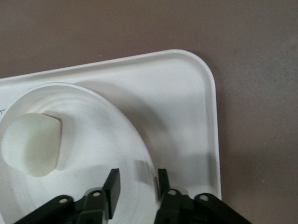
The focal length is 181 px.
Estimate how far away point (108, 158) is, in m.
0.17
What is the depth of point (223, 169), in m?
0.15
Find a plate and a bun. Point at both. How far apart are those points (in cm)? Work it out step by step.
Plate: pixel (93, 140), depth ~ 17.9 cm
Bun: pixel (29, 144), depth ~ 16.3 cm
Offset across the image ~ 5.3 cm
Depth offset = 17.9 - 16.3 = 1.6 cm
Distance = sqrt(offset across the image**2 + depth offset**2) = sqrt(5.3**2 + 1.6**2) = 5.5 cm
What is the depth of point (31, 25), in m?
0.20
